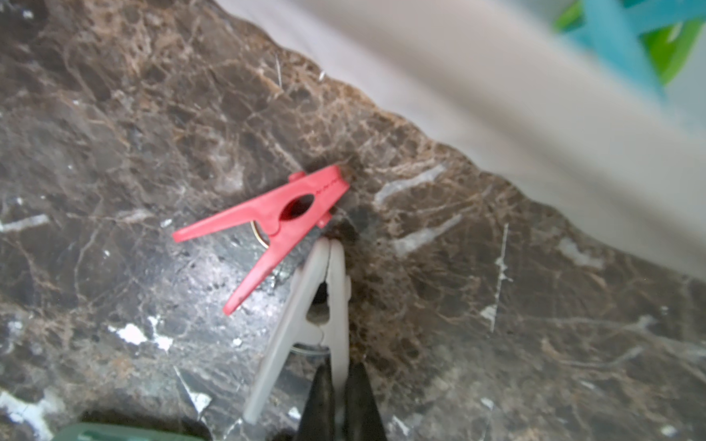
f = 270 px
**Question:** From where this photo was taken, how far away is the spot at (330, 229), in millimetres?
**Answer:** 89 millimetres.

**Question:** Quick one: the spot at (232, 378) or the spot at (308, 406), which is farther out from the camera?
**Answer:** The spot at (232, 378).

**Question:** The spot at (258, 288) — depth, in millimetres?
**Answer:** 93 millimetres.

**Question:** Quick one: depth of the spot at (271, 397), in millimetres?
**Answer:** 98 millimetres.

